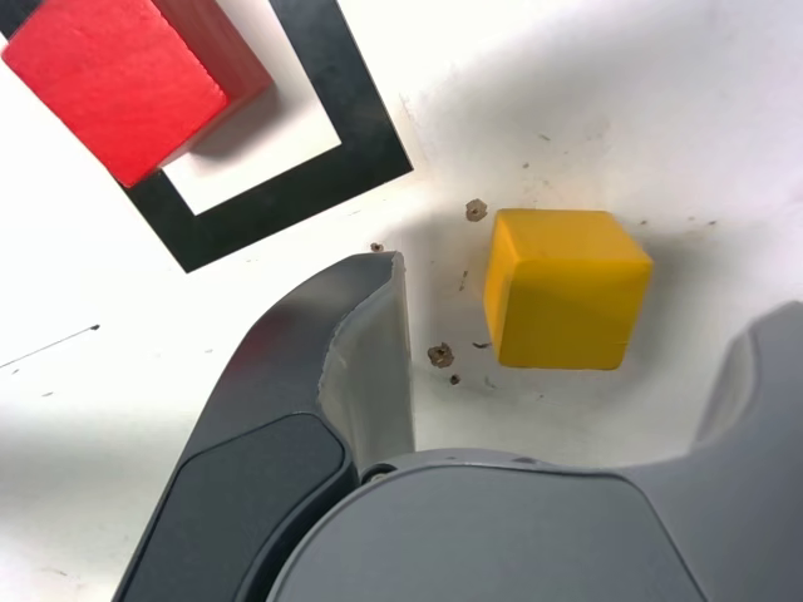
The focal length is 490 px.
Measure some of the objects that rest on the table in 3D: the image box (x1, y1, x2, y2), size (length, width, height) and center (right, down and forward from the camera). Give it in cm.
yellow cube: [484, 209, 652, 370]; [4.0, 3.7, 4.5]; [4.9, -0.7, 16.1] cm

